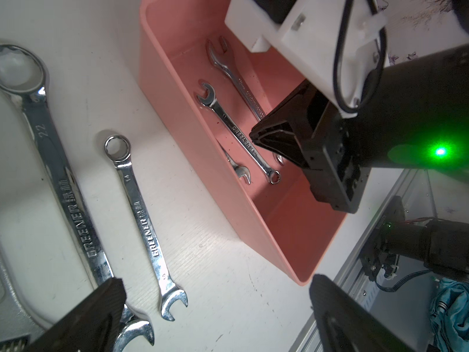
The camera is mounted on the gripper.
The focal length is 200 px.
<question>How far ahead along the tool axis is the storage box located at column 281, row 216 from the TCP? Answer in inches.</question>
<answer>5.5 inches.</answer>
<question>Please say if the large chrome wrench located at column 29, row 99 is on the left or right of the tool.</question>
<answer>Should be left.</answer>
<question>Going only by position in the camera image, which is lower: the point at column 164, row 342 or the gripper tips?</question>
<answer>In the camera image, the point at column 164, row 342 appears lower than the gripper tips.</answer>
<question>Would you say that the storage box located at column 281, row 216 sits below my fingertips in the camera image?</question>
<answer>No.</answer>
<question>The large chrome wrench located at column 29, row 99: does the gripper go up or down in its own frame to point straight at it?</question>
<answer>Go up.</answer>
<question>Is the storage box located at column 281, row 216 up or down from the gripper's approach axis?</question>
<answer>Move the gripper down.</answer>
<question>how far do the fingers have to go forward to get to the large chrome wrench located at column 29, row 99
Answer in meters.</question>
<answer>0.088 meters along the approach axis.</answer>
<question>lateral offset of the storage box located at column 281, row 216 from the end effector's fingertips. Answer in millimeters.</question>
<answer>About 80 millimeters to the right, I think.</answer>
